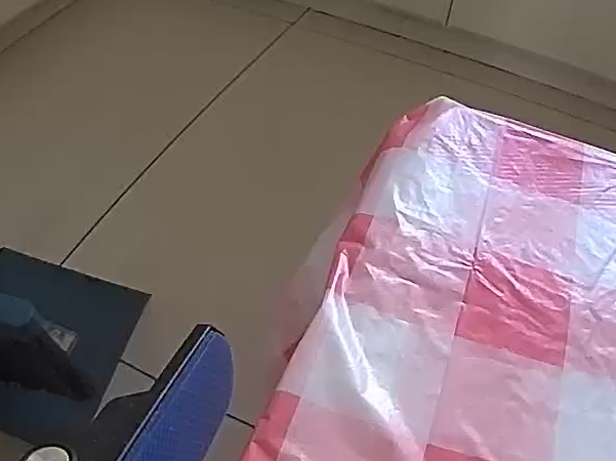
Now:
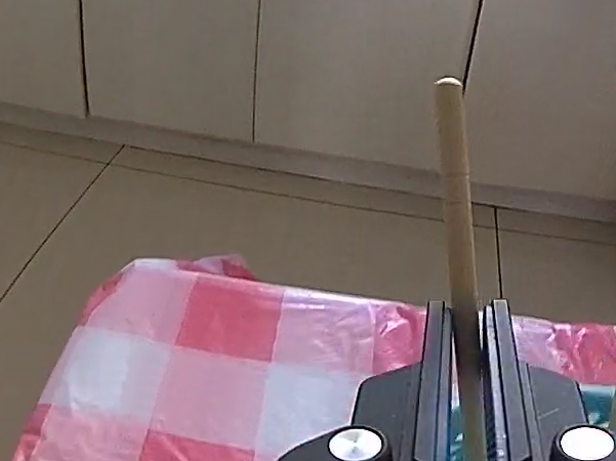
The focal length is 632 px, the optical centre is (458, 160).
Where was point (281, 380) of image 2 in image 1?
[589, 222]
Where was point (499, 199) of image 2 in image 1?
out of view
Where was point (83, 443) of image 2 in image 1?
[413, 253]
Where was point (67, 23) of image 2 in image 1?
out of view
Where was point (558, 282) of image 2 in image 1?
out of view
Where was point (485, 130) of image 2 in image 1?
out of view
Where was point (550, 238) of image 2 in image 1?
out of view
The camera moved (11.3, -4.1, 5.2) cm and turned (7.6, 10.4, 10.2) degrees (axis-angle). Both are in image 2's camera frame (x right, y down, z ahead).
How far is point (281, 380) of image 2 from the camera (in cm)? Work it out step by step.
In image 1: (589, 222)
Lens distortion: too large to triangulate
Depth by eye ~ 30.7 cm
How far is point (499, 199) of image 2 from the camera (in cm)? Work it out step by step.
In image 1: out of view, so can't triangulate
Depth by eye ~ 120.0 cm
